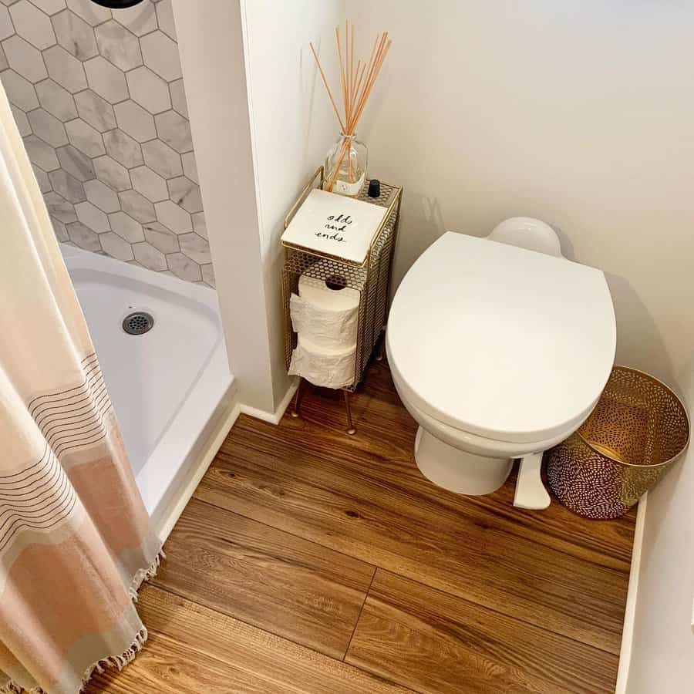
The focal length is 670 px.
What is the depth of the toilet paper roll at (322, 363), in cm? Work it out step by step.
Opposite edges: (291, 358), (354, 368)
True span ≈ 13.8 cm
Span in pixels = √((354 - 291)² + (368 - 358)²) = 64 px
Depth = focal length · true span / span in pixels = 670 · 13.8 / 64 = 144.5 cm
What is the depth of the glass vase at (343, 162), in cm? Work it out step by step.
Opposite edges: (345, 136), (345, 195)
True span ≈ 11.9 cm
Span in pixels = 195 - 136 = 59 px
Depth = focal length · true span / span in pixels = 670 · 11.9 / 59 = 135.1 cm
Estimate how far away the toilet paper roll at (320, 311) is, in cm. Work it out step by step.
Opposite edges: (324, 281), (325, 345)
True span ≈ 12.9 cm
Span in pixels = √((325 - 324)² + (345 - 281)²) = 64 px
Depth = focal length · true span / span in pixels = 670 · 12.9 / 64 = 135.0 cm
